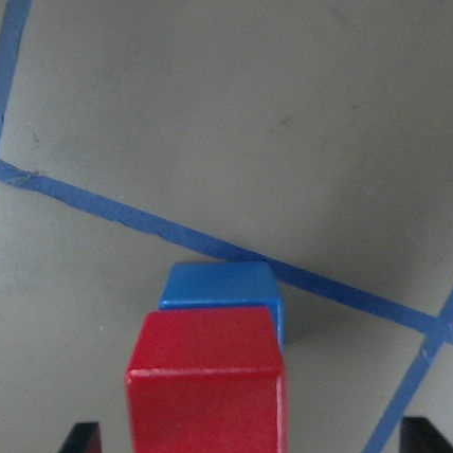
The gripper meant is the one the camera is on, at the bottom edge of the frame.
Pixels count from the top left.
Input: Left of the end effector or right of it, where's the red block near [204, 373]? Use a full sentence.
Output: To reach the red block near [204, 373], the hand has to go left.
